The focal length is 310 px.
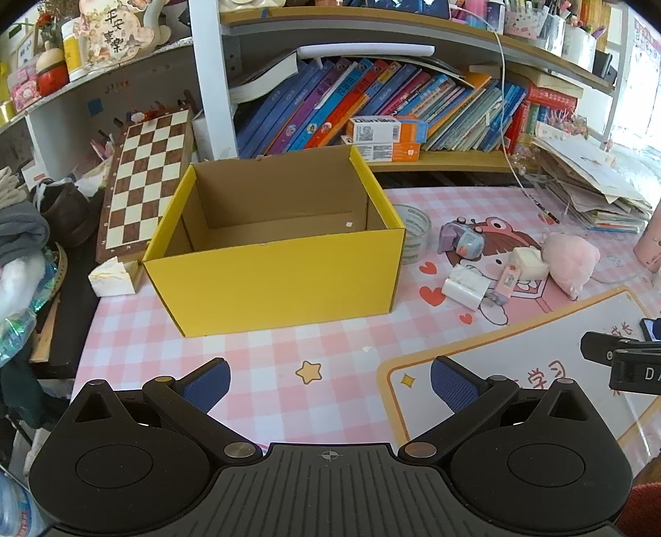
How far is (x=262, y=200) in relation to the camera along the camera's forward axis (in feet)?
1.458

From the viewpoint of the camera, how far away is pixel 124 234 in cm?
37.6

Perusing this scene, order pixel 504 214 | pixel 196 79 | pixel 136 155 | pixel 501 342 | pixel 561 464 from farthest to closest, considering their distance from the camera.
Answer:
pixel 196 79 → pixel 504 214 → pixel 136 155 → pixel 501 342 → pixel 561 464

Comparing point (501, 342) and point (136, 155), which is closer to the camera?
point (501, 342)

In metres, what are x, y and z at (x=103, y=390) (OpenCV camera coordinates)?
(-0.072, 0.034, 0.074)

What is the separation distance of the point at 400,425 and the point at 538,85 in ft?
2.510

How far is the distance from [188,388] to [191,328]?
0.785ft

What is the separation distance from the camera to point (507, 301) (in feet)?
1.145

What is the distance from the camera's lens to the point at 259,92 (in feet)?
1.377

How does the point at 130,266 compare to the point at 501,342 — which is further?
the point at 130,266

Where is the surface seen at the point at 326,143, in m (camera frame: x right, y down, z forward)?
(-0.010, -0.265, 0.537)

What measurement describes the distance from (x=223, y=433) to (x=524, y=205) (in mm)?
658

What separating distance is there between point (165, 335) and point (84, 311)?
15.1 cm

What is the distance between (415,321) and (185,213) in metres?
0.307

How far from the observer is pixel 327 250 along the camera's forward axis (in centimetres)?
26.6

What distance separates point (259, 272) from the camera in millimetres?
272

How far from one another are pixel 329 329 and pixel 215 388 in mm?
220

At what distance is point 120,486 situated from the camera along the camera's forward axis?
0.040 meters

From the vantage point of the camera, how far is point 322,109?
1.644 ft

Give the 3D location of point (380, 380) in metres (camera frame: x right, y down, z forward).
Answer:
(0.048, 0.093, 0.289)

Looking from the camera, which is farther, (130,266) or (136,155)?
(136,155)

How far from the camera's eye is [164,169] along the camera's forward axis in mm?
406

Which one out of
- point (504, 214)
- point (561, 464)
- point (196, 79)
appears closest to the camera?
point (561, 464)
